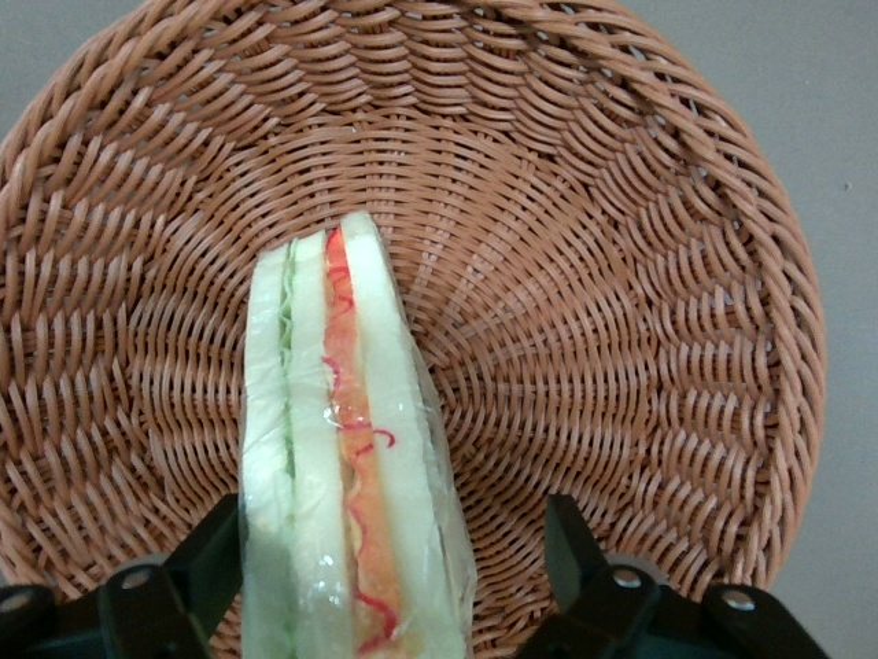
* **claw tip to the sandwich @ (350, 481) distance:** 26 mm
